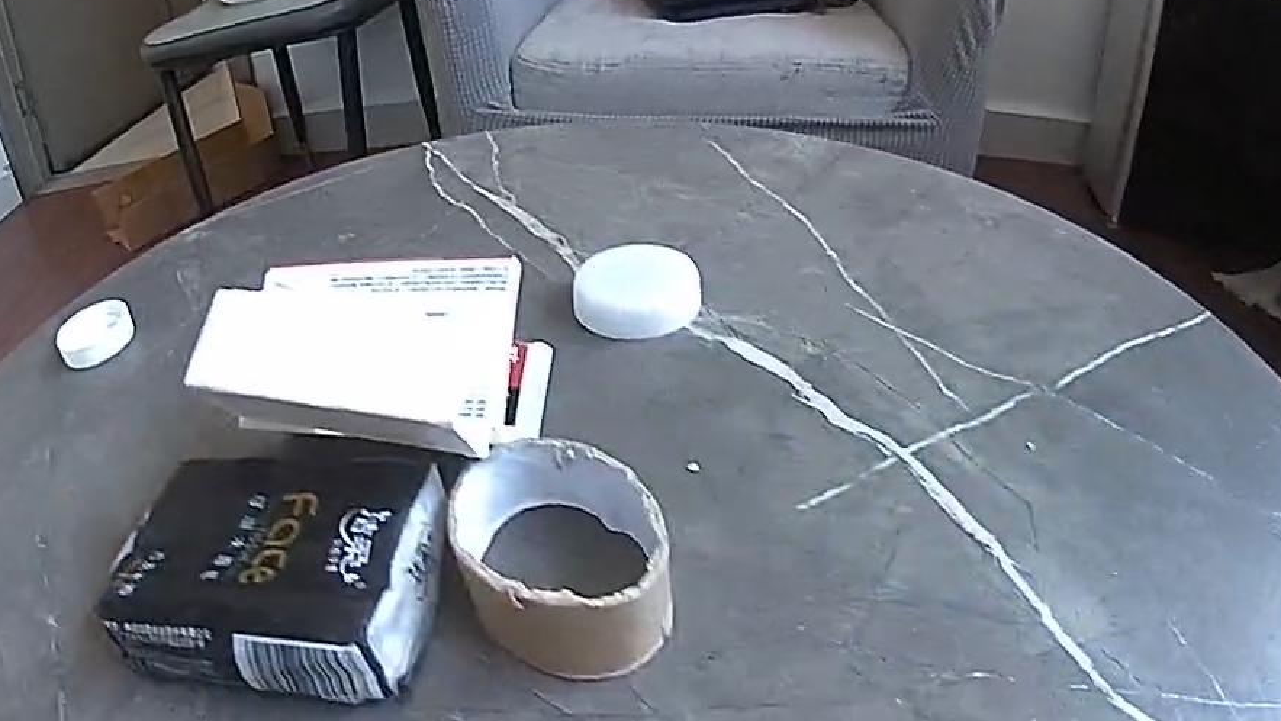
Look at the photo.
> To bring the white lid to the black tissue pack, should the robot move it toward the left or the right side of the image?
Left
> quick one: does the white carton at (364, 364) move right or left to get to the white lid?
Right
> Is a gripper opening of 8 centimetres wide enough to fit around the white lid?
Yes
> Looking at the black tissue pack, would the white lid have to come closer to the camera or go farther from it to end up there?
Closer
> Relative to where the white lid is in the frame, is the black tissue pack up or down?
Down
